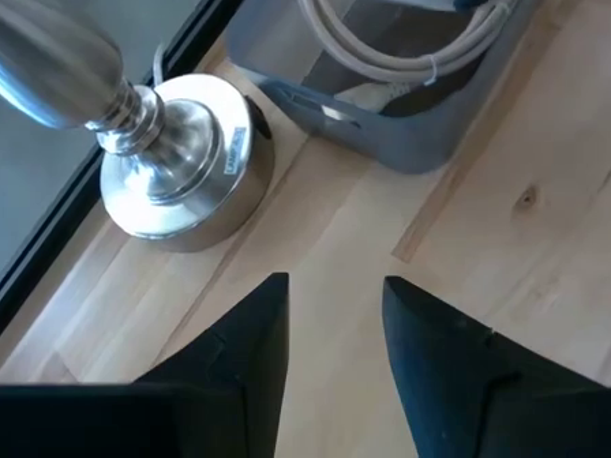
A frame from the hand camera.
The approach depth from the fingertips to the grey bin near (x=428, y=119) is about 0.127 metres.
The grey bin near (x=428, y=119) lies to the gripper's right.
